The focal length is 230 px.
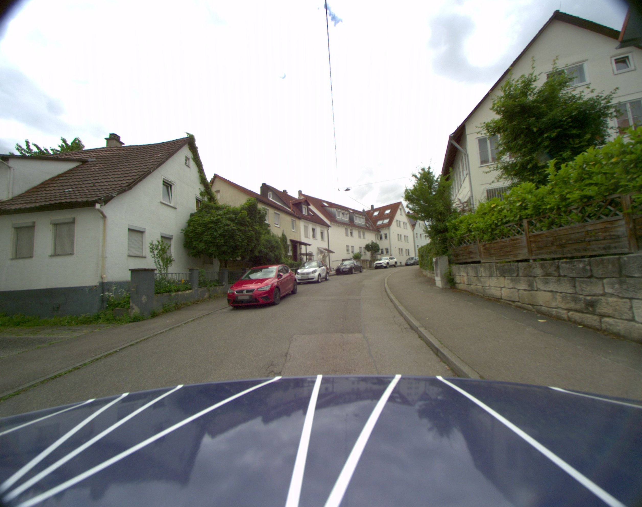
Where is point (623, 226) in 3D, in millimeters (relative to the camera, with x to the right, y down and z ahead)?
(4340, -389, 3359)

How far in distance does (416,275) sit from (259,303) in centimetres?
1072

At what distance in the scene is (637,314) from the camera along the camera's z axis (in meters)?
2.89

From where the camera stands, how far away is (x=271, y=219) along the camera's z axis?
768 inches

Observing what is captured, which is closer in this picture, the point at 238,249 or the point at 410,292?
the point at 410,292

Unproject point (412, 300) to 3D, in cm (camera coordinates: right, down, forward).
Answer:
(294, 153, 744)

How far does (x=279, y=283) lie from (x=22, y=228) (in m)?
8.94

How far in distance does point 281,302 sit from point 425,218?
6.93 meters

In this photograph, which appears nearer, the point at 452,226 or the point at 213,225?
the point at 452,226

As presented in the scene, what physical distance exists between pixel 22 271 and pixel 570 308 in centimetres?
1470

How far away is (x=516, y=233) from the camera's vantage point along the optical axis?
5439 millimetres

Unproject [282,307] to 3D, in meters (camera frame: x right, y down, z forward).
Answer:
(-1.41, 1.96, 8.45)

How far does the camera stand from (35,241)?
25.9 ft

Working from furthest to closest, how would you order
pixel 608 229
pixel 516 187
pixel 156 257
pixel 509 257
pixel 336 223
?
pixel 336 223, pixel 156 257, pixel 516 187, pixel 509 257, pixel 608 229

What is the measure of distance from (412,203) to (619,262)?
232 inches

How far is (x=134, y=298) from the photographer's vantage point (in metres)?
7.18

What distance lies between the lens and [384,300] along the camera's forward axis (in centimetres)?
853

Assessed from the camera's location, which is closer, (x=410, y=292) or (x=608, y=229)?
(x=608, y=229)

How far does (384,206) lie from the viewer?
4905 cm

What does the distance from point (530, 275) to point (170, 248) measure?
12.8 meters

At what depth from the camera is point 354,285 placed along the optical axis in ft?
44.0

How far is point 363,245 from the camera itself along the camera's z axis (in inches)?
1573

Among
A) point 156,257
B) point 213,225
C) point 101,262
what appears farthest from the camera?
point 213,225
